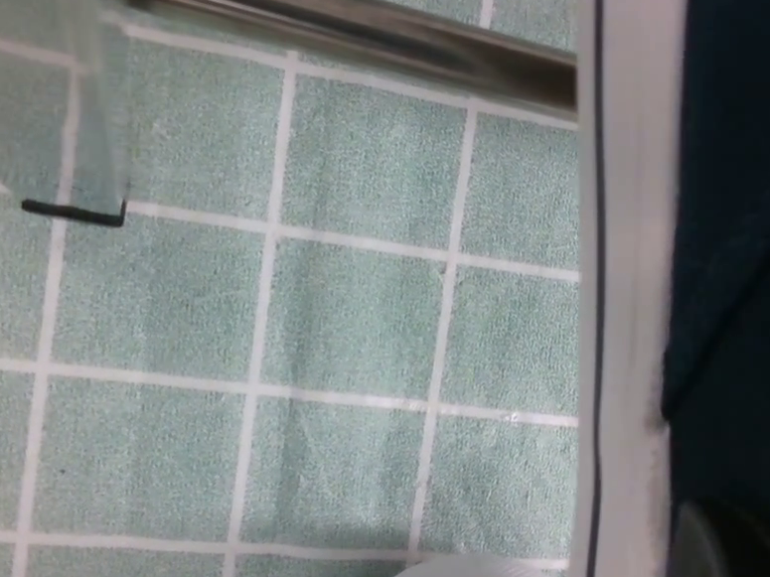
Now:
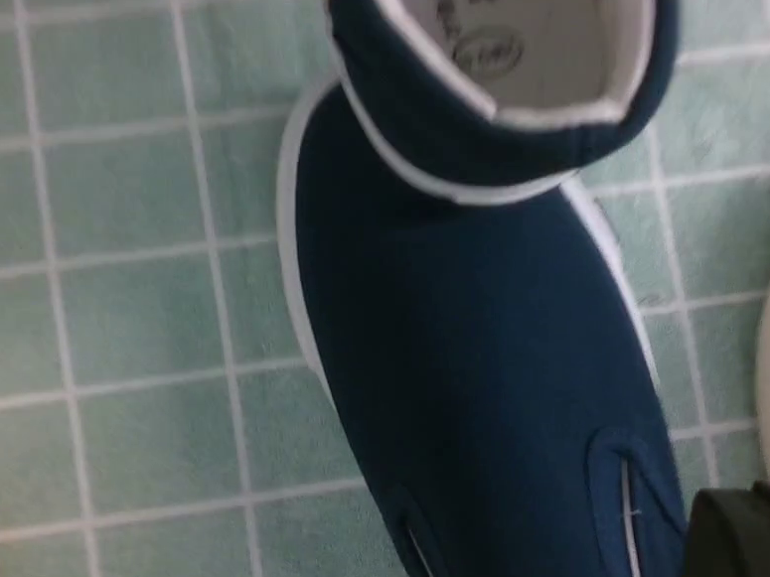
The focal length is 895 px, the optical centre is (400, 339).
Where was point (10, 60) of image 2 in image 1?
[19, 424]
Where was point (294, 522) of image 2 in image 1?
out of view
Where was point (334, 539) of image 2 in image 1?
out of view
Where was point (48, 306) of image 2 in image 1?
out of view
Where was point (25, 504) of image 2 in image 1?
out of view
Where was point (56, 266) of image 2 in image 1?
out of view
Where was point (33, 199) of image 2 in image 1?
out of view
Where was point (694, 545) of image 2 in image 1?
on the gripper
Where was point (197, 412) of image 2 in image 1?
out of view
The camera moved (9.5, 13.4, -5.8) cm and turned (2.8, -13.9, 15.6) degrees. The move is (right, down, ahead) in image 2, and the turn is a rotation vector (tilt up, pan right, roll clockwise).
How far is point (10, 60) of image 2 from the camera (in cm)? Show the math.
Match in image 1: (19, 424)
Lens distortion: small
Without the rotation = (19, 424) rotated by (-2.8, 13.9, -15.6) degrees = (291, 527)
Disparity in y = 527 − 60 = 467 px
Pixels from centre = 527 − 339 = 188 px
Depth = (focal length × move down − pixels from centre × move ahead) / disparity = (895 × 13.4 − 188 × (-5.8)) / 467 = (11993 − (-1090.4)) / 467 = 13083.4 / 467 = 28.0 cm
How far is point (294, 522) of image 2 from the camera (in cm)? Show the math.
Match in image 1: out of view, so can't triangulate
Depth ≈ 27.3 cm
